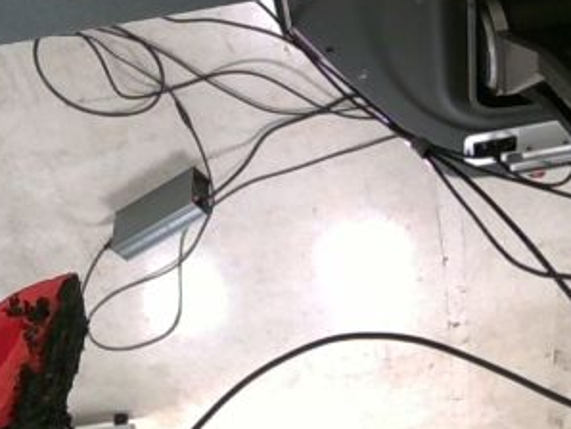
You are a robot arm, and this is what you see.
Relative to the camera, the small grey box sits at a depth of 151 centimeters.
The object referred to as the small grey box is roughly 24 centimeters long.
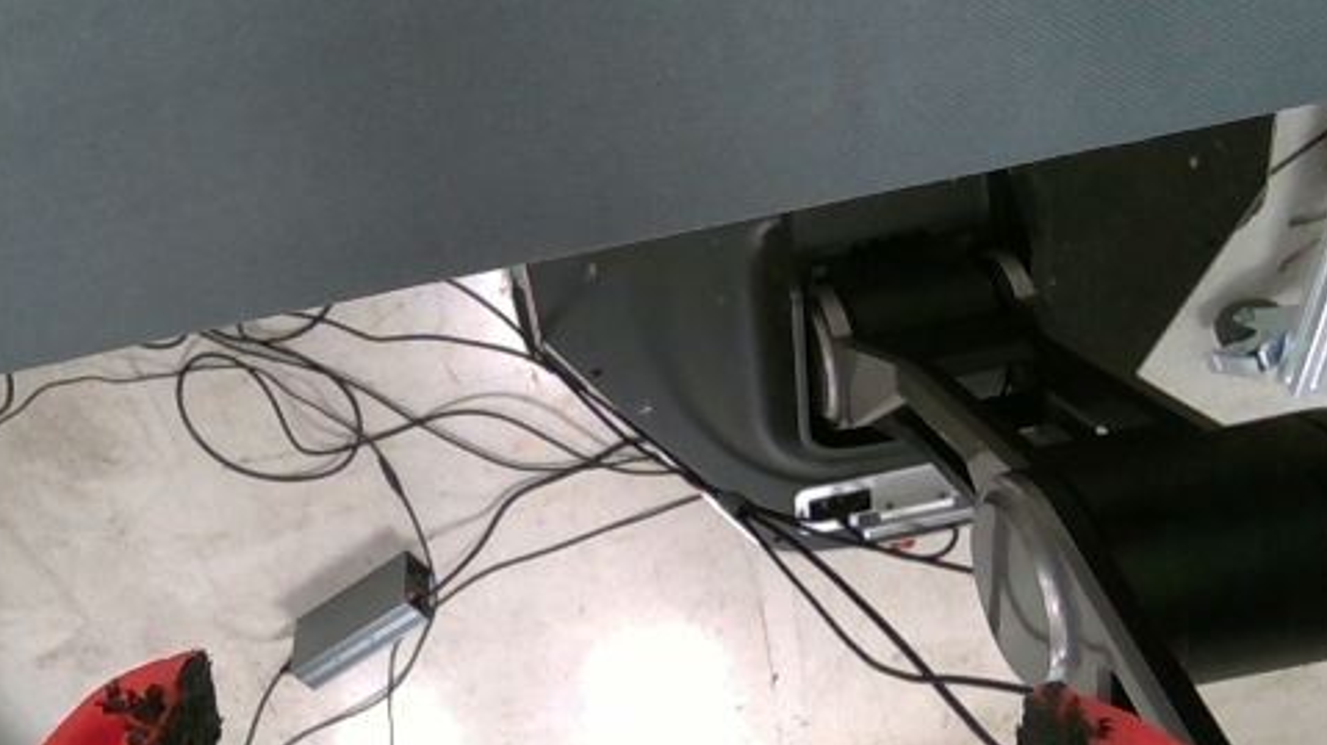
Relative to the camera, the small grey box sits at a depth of 151 centimeters.
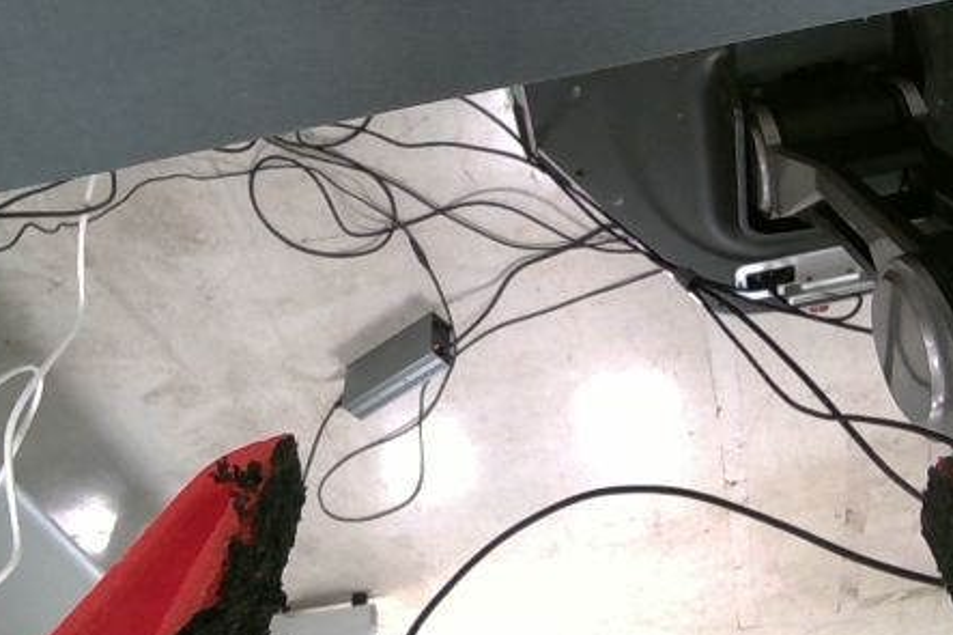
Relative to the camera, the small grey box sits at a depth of 151 centimeters.
